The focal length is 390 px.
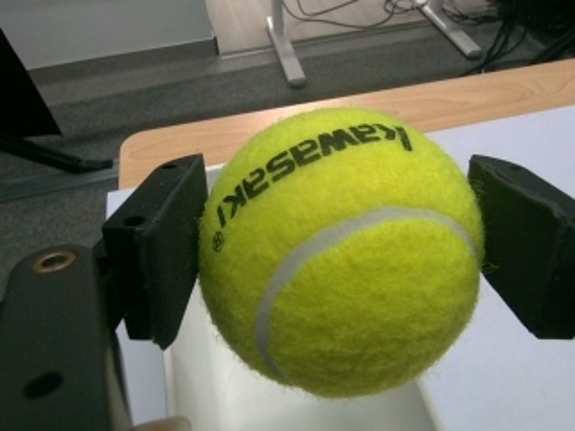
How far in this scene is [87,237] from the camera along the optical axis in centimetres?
117.5

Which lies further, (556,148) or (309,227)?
(556,148)

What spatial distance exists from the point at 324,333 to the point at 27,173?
5.078ft

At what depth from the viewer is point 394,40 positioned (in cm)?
178.6

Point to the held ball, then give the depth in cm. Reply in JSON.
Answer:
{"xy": [338, 252], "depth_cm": 5.9}

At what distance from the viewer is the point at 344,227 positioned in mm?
60

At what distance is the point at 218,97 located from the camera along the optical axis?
1558 mm

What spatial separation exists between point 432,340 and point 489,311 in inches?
8.86

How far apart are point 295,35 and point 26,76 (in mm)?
1168

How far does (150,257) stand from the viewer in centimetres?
7.4

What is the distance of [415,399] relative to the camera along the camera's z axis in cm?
15.1

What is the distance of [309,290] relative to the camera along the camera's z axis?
61 mm

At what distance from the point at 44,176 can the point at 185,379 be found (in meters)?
1.369

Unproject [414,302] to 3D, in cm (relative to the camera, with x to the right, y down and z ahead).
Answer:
(2.1, 1.4, 6.2)

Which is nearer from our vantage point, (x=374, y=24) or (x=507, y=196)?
(x=507, y=196)

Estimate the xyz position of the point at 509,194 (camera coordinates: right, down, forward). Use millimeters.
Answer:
(50, -5, 85)

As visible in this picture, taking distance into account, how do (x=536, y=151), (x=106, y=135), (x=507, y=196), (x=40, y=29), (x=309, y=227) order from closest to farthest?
1. (x=309, y=227)
2. (x=507, y=196)
3. (x=536, y=151)
4. (x=106, y=135)
5. (x=40, y=29)

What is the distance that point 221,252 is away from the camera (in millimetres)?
69
